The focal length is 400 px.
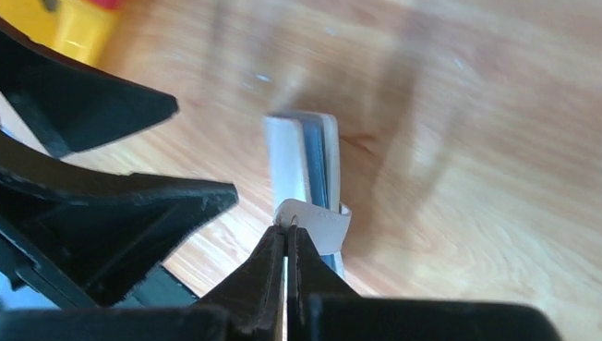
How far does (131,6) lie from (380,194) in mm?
236

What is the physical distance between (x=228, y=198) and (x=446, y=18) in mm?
129

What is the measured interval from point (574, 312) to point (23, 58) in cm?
27.9

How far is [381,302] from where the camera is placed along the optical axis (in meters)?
0.03

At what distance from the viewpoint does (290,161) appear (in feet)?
0.61

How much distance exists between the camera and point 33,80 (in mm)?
187

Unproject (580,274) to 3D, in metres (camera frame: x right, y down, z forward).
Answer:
(0.124, 0.046, 0.177)

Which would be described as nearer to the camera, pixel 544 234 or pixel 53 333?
pixel 53 333

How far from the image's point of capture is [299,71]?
0.23 meters

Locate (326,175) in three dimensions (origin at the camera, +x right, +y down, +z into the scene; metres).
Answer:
(0.011, 0.002, 0.183)

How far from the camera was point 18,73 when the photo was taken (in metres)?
0.18

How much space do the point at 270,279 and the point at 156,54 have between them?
25.9cm

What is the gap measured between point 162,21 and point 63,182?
0.658 ft

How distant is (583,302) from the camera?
7.04 inches

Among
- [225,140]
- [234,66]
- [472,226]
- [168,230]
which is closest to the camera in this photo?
[168,230]

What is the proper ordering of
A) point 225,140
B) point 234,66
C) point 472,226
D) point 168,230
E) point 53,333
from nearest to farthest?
point 53,333 → point 168,230 → point 472,226 → point 234,66 → point 225,140

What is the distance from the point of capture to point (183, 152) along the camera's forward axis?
12.29 inches

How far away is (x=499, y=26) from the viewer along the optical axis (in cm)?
17.2

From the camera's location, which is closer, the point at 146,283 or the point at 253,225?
the point at 253,225

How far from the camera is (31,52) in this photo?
0.588ft

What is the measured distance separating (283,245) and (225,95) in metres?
0.17

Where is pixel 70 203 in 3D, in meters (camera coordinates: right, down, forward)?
(-0.075, 0.011, 0.124)

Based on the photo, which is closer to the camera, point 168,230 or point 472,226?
point 168,230
